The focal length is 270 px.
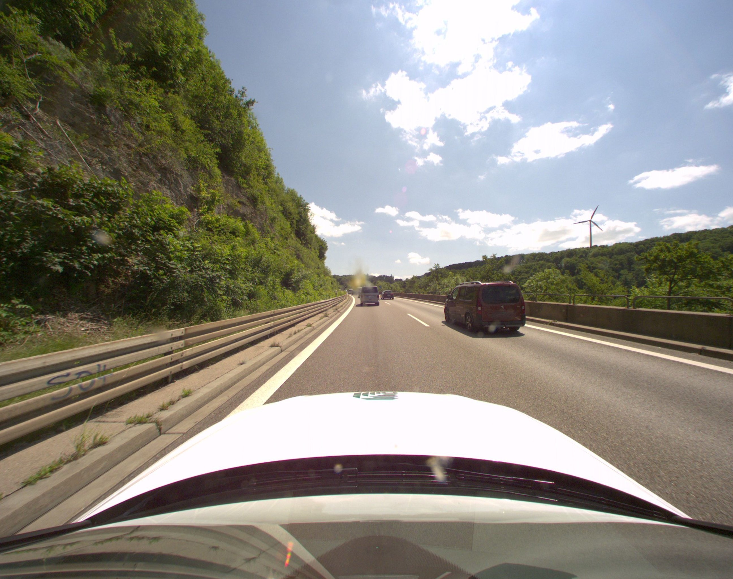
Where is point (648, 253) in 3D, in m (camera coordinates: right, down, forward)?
(13.73, -1.71, 13.63)

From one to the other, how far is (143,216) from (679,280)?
74.5 ft

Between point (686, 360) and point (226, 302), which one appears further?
point (226, 302)

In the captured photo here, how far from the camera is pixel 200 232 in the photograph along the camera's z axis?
1171 cm

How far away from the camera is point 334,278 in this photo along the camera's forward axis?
212 ft

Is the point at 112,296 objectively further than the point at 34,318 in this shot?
Yes

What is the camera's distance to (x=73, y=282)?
258 inches

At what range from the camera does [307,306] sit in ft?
43.3

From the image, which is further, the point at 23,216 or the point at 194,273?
the point at 194,273

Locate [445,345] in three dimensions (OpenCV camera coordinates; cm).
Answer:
(205, 156, 758)

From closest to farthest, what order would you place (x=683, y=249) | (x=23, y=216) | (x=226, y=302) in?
(x=23, y=216) < (x=226, y=302) < (x=683, y=249)

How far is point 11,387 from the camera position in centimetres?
228

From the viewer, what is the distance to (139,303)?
7583 mm

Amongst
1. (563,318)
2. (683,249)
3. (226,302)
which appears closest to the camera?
(226,302)

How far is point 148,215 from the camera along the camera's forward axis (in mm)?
8146

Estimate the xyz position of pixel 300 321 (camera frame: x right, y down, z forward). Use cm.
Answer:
(-312, 147, 1201)

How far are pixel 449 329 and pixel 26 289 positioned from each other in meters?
11.4

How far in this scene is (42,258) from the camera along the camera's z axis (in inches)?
223

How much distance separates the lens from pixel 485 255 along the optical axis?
41.6 m

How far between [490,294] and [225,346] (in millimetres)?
7572

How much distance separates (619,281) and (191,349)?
29.7 m

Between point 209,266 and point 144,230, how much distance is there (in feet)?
7.55

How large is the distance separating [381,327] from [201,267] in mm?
6782
